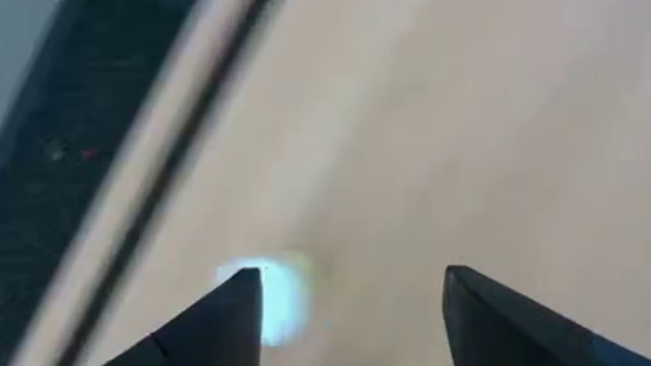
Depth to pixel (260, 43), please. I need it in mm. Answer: Roughly 233mm from the viewpoint.
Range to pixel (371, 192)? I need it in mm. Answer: Around 224mm.
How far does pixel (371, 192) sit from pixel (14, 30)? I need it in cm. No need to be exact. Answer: Straight line: 124cm.
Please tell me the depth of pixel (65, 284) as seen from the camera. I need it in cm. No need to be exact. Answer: The camera is 28cm from pixel (65, 284).
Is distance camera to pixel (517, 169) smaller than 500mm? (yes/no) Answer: yes
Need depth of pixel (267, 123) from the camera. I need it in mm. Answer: About 230mm from the camera.
